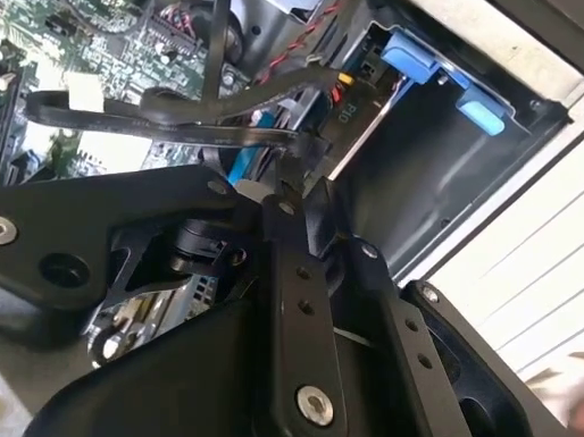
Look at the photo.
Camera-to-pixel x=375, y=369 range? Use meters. 0.087
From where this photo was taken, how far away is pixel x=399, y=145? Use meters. 0.239
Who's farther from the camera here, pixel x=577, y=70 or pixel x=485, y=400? pixel x=577, y=70
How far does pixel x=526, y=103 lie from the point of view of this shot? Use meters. 0.146
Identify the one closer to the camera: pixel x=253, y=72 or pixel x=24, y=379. pixel x=24, y=379
